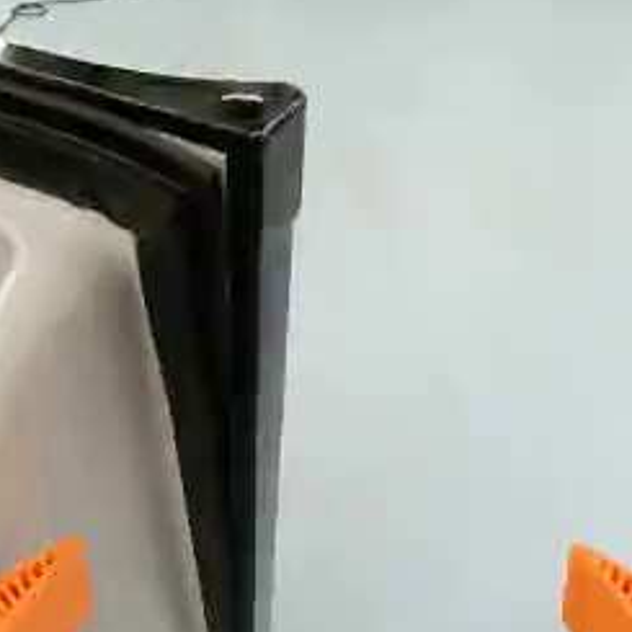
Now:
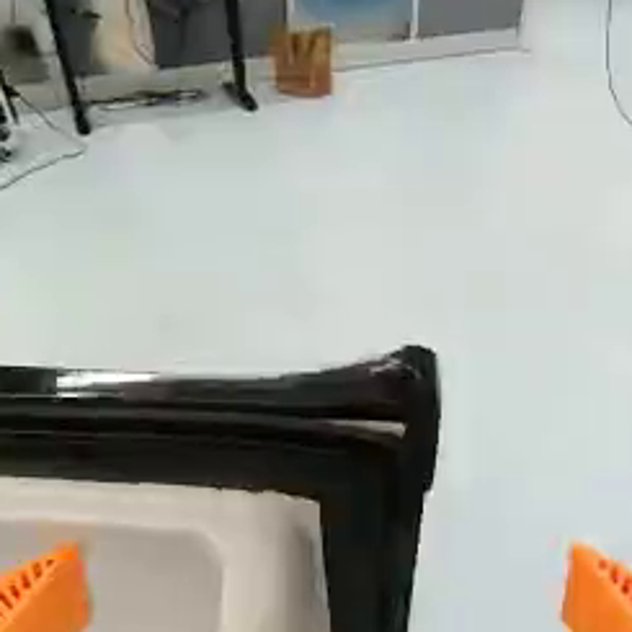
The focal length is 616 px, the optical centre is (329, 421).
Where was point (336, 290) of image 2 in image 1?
[408, 176]
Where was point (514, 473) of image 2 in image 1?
[530, 394]
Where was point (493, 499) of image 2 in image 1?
[501, 412]
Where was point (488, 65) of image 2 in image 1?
out of view
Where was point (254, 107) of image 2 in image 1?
out of view
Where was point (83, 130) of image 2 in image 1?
out of view
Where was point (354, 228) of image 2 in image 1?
[446, 117]
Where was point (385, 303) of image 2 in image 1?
[454, 200]
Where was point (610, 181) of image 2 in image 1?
out of view
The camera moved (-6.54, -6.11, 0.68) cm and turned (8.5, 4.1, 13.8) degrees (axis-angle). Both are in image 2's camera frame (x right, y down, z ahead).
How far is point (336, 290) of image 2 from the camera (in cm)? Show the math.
In image 1: (408, 176)
Lens distortion: small
With the camera's turn undone = (408, 176) rotated by (-8.5, -4.1, -13.8) degrees = (314, 271)
Shift in x = 314 - 336 = -22 px
Pixels from centre = 314 - 329 = -15 px
Depth = (focal length * move right - pixels from centre * move ahead) / shift = (616 * (-6.54) - (-15) * 0.68) / (-22) = (-4028.64 - (-10.2)) / (-22) = -4018.44 / (-22) = 182.7 cm
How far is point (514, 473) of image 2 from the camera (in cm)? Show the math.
In image 1: (530, 394)
Lens distortion: small
With the camera's turn undone = (530, 394) rotated by (-8.5, -4.1, -13.8) degrees = (481, 443)
Shift in x = 481 - 514 = -33 px
Pixels from centre = 481 - 329 = 152 px
Depth = (focal length * move right - pixels from centre * move ahead) / shift = (616 * (-6.54) - 152 * 0.68) / (-33) = (-4028.64 - 103.36) / (-33) = -4132 / (-33) = 125.2 cm
